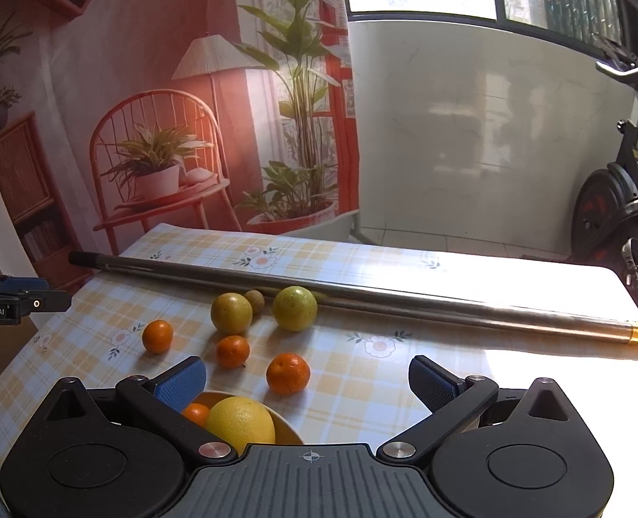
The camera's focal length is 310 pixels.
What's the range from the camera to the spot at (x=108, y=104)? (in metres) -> 0.656 metres
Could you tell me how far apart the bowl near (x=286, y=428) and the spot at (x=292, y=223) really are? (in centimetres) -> 95.6 centimetres
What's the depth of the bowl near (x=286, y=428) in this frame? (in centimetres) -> 20.8 centimetres
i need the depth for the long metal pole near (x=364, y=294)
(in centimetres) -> 33.7 centimetres
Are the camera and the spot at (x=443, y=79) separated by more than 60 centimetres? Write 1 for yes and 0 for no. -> 1
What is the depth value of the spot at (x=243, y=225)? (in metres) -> 1.054 metres
